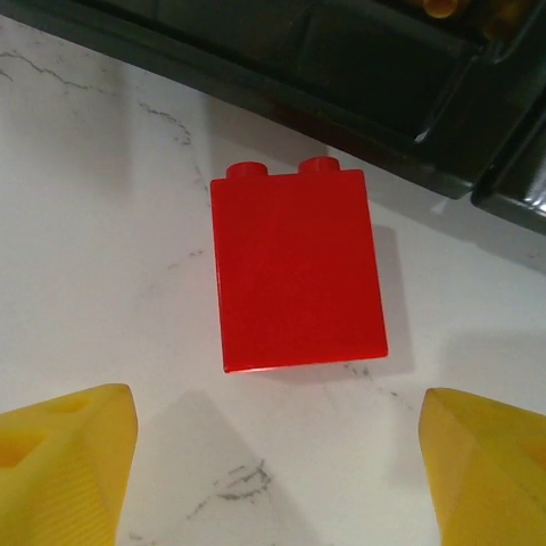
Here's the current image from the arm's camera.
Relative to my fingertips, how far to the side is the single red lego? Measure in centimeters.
0.4cm right.

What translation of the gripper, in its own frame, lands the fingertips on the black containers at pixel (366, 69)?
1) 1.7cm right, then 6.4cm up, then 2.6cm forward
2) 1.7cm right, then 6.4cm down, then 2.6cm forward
1

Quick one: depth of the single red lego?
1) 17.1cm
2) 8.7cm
2

